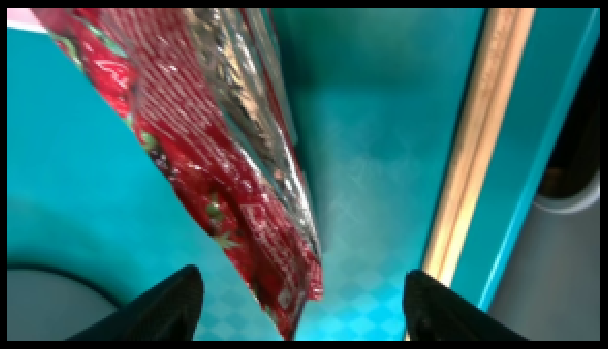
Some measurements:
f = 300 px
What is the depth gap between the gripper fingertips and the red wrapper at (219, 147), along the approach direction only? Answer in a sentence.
Measured along the approach axis, the fingertips are short of the red wrapper at (219, 147) by 0.5 centimeters.
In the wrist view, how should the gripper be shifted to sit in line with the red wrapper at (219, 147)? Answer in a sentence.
Before approaching the red wrapper at (219, 147), the arm must first move 2.2 centimeters to the left and 4.3 centimeters up.
